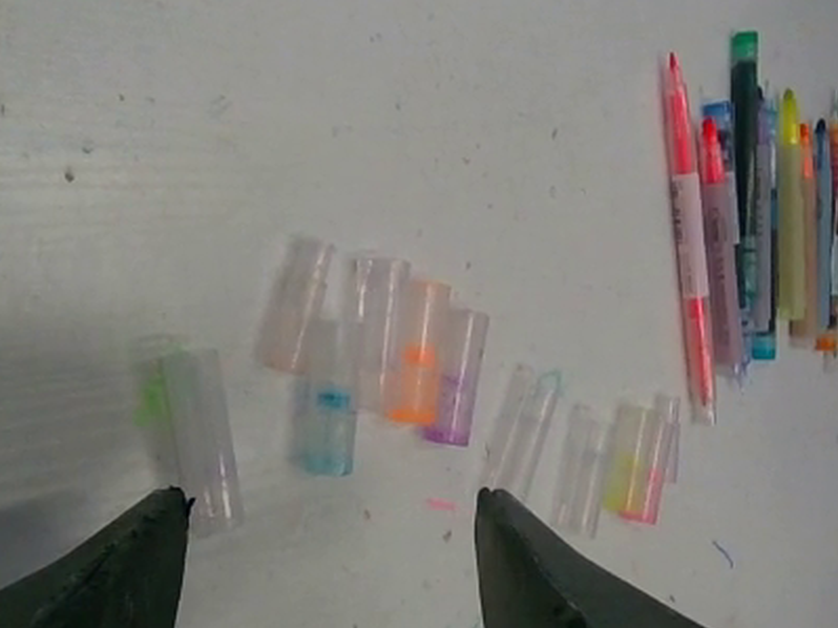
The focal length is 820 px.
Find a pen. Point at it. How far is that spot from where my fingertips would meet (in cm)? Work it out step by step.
Where the fingertips would meet: at (335, 501), depth ≈ 14.8 cm
Pen: at (687, 206), depth ≈ 31.3 cm
Forward = object depth - fingertip depth = 31.3 - 14.8 = 16.5 cm
Right of the fingertips ≈ 12.6 cm
Down from the fingertips ≈ -8.6 cm
Straight-line distance = √(forward² + right² + down²) = √(16.5² + 12.6² + (-8.6)²) = 22.5 cm
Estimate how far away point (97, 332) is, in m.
0.170
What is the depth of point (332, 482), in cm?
21.3
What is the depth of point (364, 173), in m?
0.215
